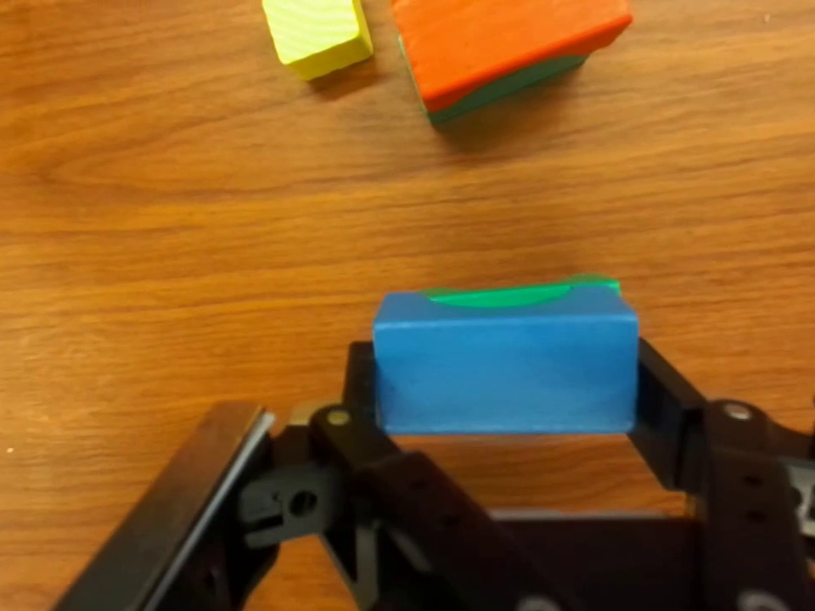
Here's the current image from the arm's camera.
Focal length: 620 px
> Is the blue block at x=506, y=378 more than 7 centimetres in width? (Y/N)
N
